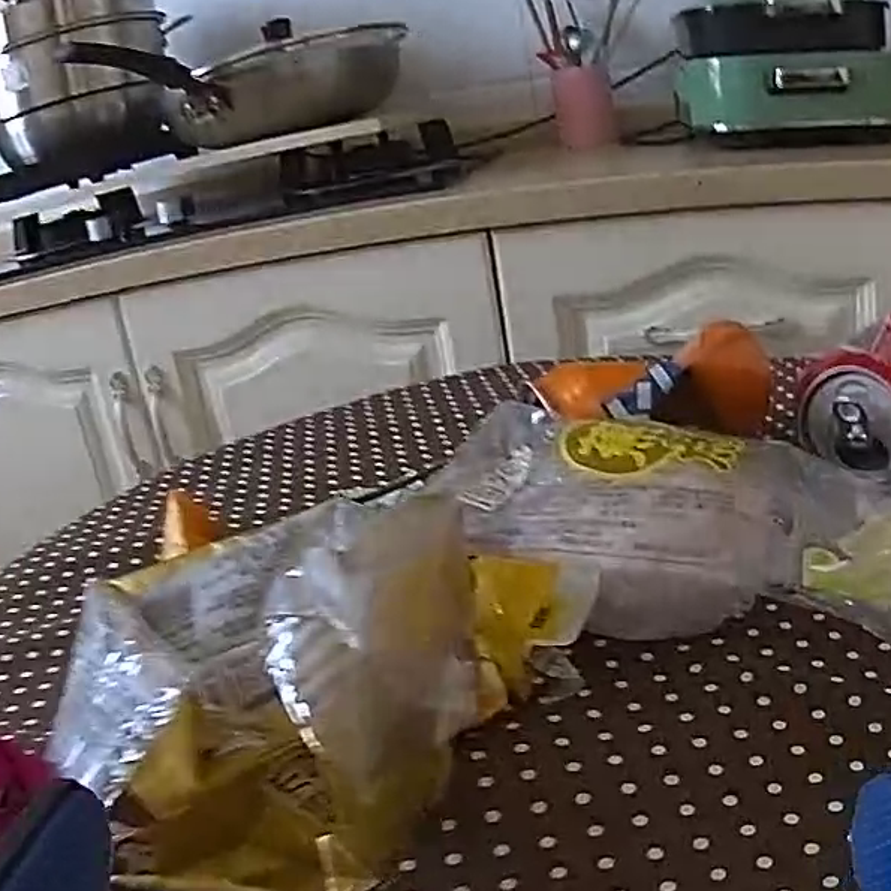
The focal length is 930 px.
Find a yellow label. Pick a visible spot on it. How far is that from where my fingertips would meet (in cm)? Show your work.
Where the fingertips would meet: pixel (492, 773), depth: about 12.9 cm
Yellow label: pixel (631, 451), depth: about 28.0 cm
Forward = object depth - fingertip depth = 28.0 - 12.9 = 15.1 cm
Right of the fingertips: about 4.4 cm
Down from the fingertips: about -5.7 cm
Straight-line distance = sqrt(forward^2 + right^2 + down^2) = sqrt(15.1^2 + 4.4^2 + (-5.7)^2) = 16.7 cm
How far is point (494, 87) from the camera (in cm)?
124.4
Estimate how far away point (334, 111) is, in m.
1.002
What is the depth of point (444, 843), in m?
0.222
